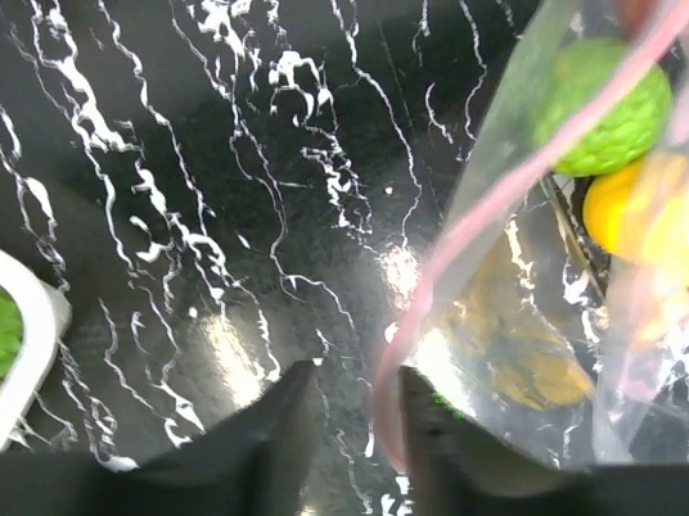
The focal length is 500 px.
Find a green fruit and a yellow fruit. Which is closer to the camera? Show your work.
Green fruit: pixel (627, 131), depth ≈ 26.4 cm
Yellow fruit: pixel (651, 212), depth ≈ 29.3 cm
Comparison: 26.4 < 29.3
Closer to the camera: green fruit
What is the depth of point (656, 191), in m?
0.292
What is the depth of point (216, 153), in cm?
32.5
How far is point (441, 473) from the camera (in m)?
0.074
